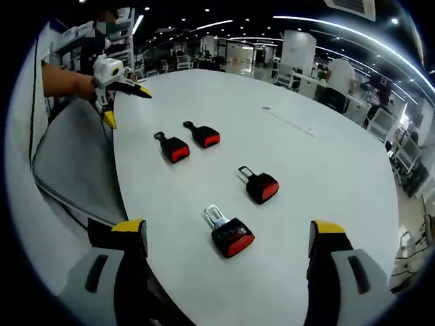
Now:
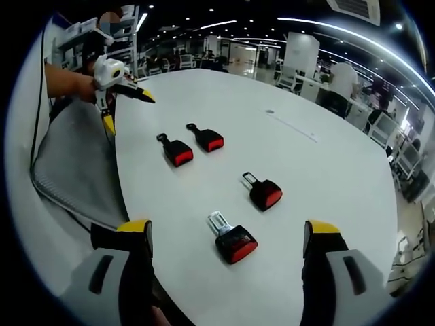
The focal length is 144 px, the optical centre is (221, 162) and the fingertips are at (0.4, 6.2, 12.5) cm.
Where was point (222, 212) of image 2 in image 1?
[218, 205]
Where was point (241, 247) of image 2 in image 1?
[237, 240]
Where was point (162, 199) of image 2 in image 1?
[159, 195]
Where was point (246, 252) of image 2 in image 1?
[243, 246]
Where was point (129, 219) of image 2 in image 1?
[126, 214]
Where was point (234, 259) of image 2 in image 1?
[231, 252]
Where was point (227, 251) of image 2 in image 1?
[224, 244]
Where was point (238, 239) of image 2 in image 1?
[234, 232]
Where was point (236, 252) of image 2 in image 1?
[232, 245]
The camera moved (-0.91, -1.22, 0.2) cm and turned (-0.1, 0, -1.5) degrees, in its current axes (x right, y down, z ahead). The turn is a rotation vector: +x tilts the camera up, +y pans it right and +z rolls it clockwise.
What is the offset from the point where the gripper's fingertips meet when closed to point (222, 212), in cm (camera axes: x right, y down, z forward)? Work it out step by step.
In image 1: (218, 205)
Lens distortion: small
With the camera's turn undone = (218, 205) rotated by (0.1, 0, 1.5) degrees = (217, 205)
Shift in y = 205 - 212 = -7 px, too small to triangulate
Depth by eye ≈ 24.8 cm
Right of the camera ≈ 0.2 cm
Down from the camera ≈ 9.0 cm
Offset = (right, down, depth) - fingertips = (0.2, 9.0, 24.8) - (0.4, 6.2, 12.5) = (-0.2, 2.8, 12.3) cm
Between the fingers? no
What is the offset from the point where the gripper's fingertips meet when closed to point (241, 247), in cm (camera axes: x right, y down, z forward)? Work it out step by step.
In image 1: (237, 240)
Lens distortion: too large to triangulate
Depth by eye ≈ 17.8 cm
Right of the camera ≈ 2.8 cm
Down from the camera ≈ 12.2 cm
Offset = (right, down, depth) - fingertips = (2.8, 12.2, 17.8) - (0.4, 6.2, 12.5) = (2.4, 6.0, 5.3) cm
Between the fingers? no
